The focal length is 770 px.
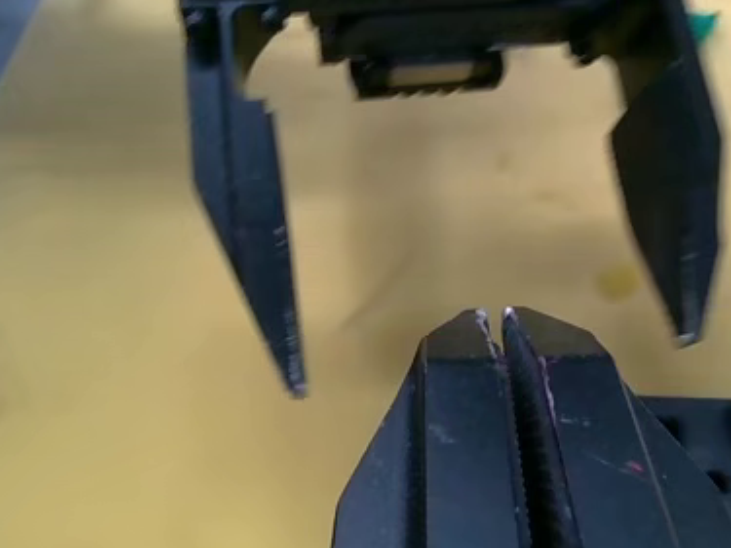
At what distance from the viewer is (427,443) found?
6.7 cm

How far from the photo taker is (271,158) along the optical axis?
137mm

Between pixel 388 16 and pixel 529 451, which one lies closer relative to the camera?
pixel 529 451

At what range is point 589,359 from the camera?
0.243 ft

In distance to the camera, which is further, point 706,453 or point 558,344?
point 706,453

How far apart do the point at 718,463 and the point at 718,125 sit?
6.2 cm

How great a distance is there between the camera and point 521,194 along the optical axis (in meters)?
0.206

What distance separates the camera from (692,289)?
0.134 meters

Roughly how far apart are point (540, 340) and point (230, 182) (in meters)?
0.074

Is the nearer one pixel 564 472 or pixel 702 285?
pixel 564 472

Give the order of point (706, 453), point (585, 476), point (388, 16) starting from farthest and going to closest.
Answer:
1. point (388, 16)
2. point (706, 453)
3. point (585, 476)

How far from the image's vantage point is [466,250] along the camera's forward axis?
7.66 inches

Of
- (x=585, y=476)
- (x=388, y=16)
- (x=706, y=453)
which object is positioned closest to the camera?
(x=585, y=476)

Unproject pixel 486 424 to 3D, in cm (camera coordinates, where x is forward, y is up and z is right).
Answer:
(7.0, -1.4, 1.1)

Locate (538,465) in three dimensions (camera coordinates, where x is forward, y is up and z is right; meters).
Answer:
(0.068, -0.017, 0.016)

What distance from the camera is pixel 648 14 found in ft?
0.500

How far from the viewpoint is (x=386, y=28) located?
0.522 feet

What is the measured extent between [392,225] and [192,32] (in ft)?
0.257

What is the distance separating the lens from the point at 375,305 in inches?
7.34

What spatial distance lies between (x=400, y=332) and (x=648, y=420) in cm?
11.2

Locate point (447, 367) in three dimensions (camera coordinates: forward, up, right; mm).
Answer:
(77, -10, 8)

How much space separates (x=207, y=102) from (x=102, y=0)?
19.9 cm
